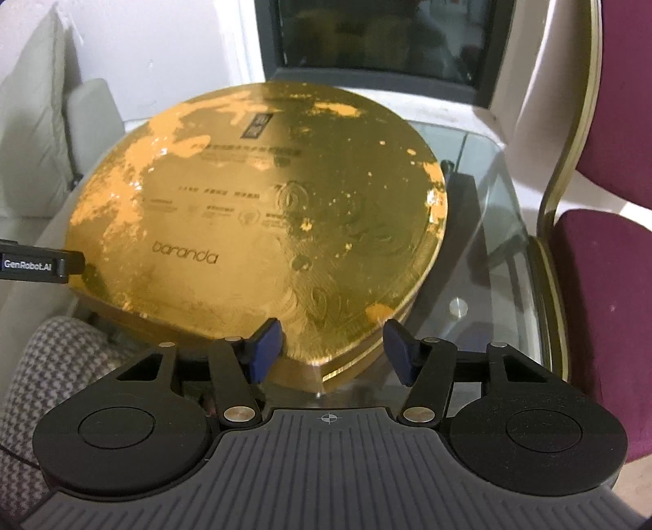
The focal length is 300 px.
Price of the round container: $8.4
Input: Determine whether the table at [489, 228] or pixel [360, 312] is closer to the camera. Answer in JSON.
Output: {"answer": "pixel [360, 312]"}
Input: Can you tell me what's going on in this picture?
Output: A black gripper with two fingers is reaching toward a large, round, shiny gold box on a glass table, with a purple chair to the right and a pale cushion to the left.
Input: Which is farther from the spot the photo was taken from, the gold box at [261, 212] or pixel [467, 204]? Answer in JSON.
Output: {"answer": "pixel [467, 204]"}
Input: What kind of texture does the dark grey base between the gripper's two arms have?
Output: Parallel ridges
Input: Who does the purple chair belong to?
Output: I can't tell from the photo who owns the chair.
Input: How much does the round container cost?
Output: The round container costs $8.4.
